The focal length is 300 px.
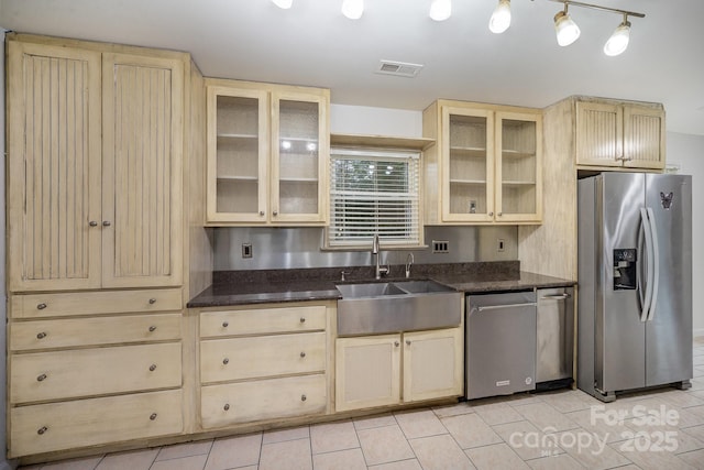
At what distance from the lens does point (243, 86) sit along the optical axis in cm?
220

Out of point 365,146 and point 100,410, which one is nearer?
point 100,410

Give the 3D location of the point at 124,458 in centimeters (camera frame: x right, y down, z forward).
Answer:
(-132, 130, 176)

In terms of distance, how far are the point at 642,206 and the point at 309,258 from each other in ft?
8.79

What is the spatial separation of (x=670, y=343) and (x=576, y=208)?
4.27ft

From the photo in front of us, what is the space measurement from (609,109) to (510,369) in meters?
2.29

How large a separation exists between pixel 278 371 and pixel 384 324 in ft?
2.49

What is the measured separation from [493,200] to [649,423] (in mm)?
1870

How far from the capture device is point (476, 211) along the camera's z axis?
2.78 m

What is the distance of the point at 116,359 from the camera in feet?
5.77

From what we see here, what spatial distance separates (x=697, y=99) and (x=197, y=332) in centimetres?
436

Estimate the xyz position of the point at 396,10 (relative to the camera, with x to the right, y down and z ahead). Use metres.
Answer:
(0.23, -1.13, 1.53)

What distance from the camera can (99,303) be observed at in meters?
1.74

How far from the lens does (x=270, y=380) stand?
76.4 inches

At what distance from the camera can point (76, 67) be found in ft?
5.60

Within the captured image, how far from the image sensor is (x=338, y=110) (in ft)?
8.80

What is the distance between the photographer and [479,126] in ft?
8.90

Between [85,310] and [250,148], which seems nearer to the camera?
[85,310]

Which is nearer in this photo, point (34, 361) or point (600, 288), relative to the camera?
point (34, 361)

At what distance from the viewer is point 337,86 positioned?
234 cm

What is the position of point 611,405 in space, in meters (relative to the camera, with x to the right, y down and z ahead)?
(1.95, 1.29, 2.28)
